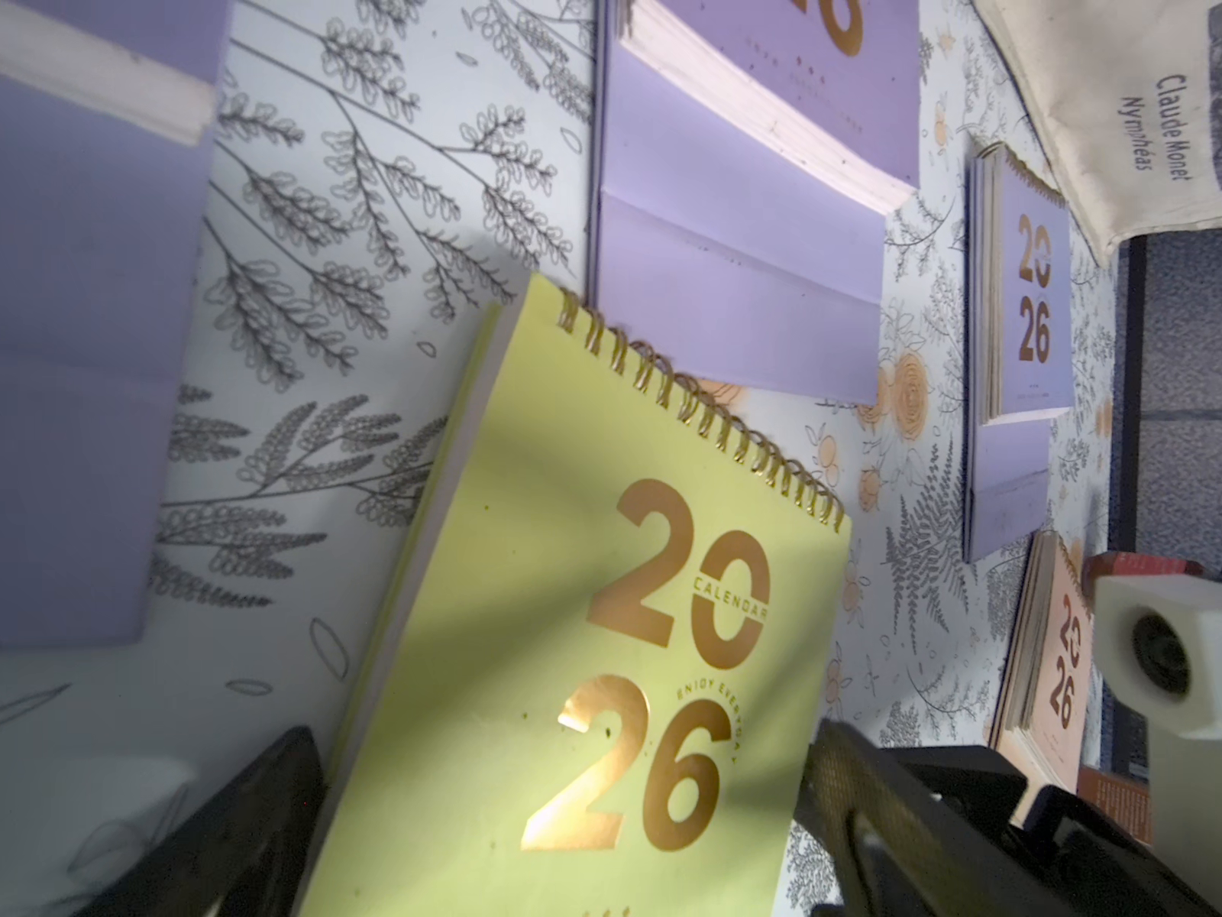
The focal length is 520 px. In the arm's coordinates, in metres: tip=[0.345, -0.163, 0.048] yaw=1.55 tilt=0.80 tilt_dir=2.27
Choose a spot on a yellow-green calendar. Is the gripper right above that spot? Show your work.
Yellow-green calendar: pixel (567, 766)
Spot straight below the gripper: (517, 715)
Error right in the image ≈ 0.013 m
Error up in the image ≈ -0.015 m
Image right, in the arm's axes = (cos(yaw), sin(yaw)) = (cos(1.55), sin(1.55)) = (0.021, 1.000)
Image up, in the arm's axes = (-sin(yaw), cos(yaw)) = (-1.000, 0.021)
Move = error right × image right + error up × image up = 0.013 × (0.021, 1.000) + (-0.015) × (-1.000, 0.021) = (0.015, 0.013) m
Target = tip + move = (0.345, -0.163) + (0.015, 0.013) = (0.360, -0.150) m
Distance to move = √(0.015² + 0.013²) = 0.01985 m
Lined up (within 0.02 m)? 0.01985 < 0.02, so yes
